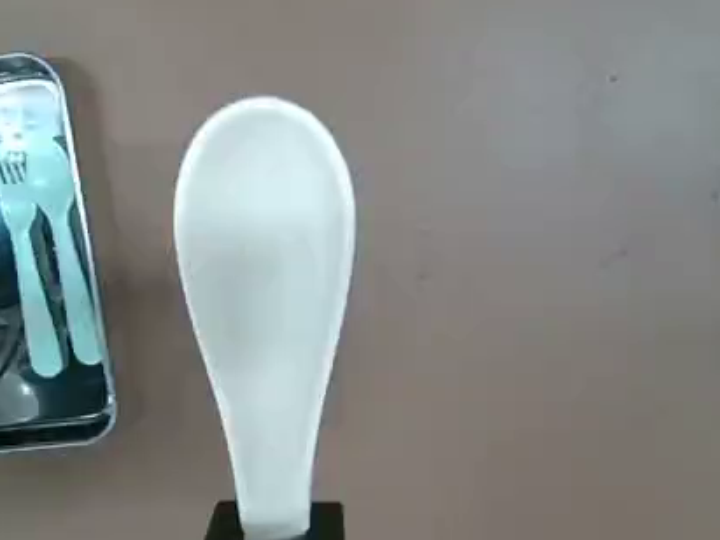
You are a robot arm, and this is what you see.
The distance from the spot at (58, 179) to the spoon at (265, 288) is 14.2 inches.
The spoon at (265, 288) appears at a camera distance of 5.6 inches.
The distance from the camera to the spot at (98, 521) is 19.1 inches.
